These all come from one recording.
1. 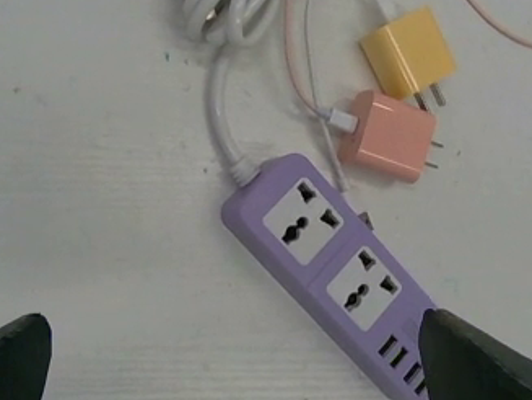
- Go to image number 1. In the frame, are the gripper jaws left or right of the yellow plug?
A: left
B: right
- A
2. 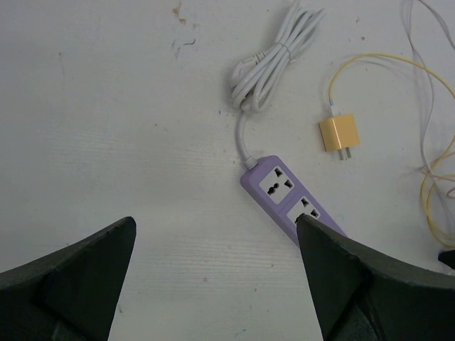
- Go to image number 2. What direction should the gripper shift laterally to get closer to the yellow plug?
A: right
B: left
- A
